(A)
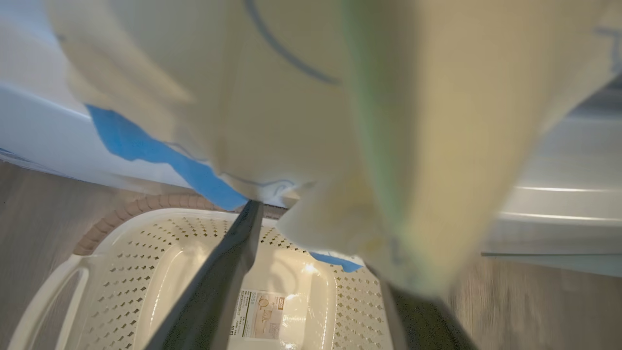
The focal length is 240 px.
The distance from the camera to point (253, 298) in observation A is 29 centimeters.
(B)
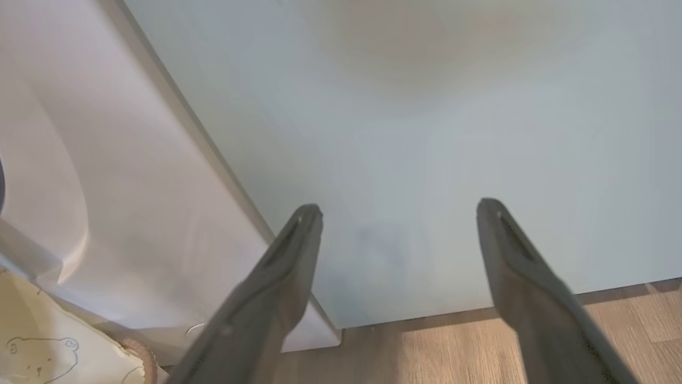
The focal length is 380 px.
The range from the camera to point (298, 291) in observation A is 32 centimeters.
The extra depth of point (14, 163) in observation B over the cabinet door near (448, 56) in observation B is 10 centimeters.
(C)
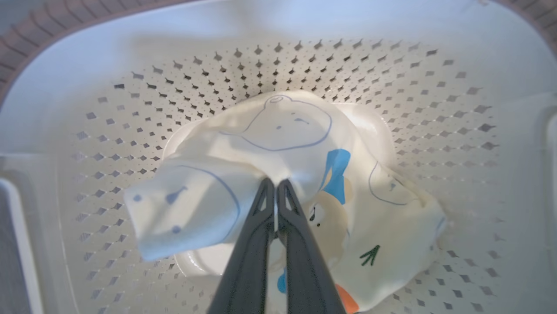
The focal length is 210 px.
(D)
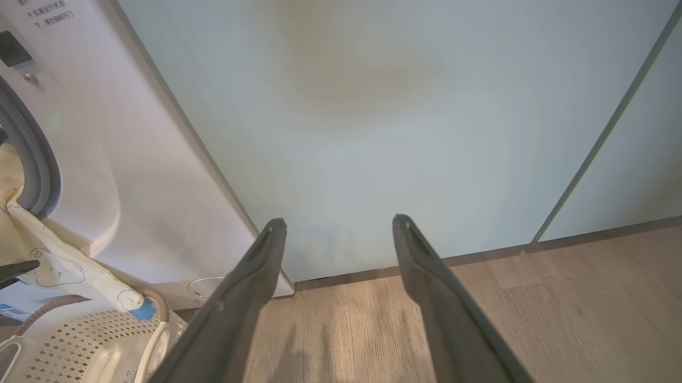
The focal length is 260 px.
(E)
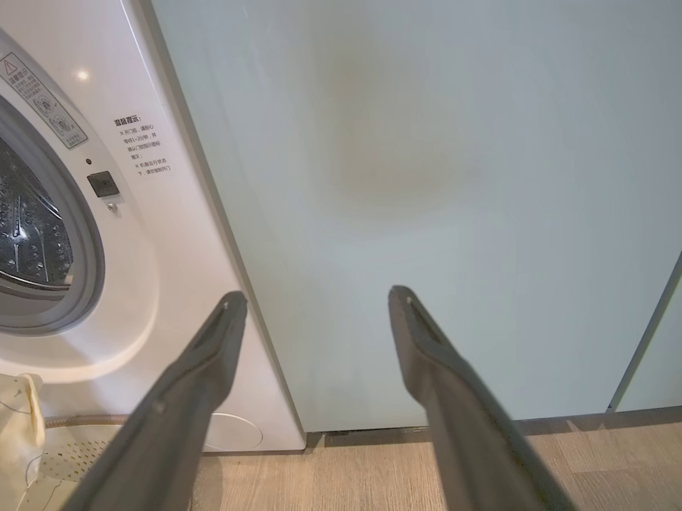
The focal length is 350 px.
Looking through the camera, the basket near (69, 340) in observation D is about 44 centimeters away.
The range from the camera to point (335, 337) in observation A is 28 centimeters.
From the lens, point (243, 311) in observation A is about 28 centimeters away.
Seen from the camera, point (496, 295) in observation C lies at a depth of 12 centimeters.
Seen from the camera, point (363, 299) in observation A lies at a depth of 26 centimeters.
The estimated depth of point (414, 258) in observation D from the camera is 8 centimeters.
